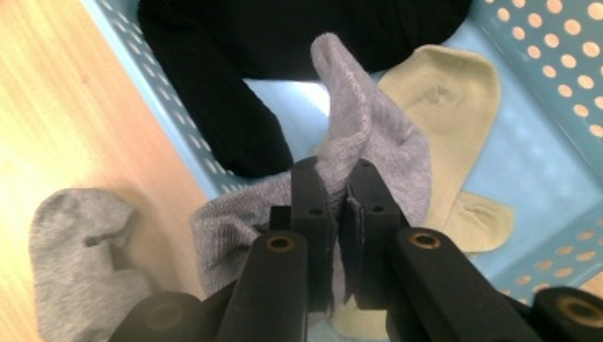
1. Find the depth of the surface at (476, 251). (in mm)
218
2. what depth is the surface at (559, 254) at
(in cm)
20.9
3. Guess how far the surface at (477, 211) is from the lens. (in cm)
22.6
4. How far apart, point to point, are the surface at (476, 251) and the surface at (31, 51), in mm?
338
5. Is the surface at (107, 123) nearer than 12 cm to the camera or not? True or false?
false
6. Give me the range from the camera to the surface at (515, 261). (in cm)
22.7
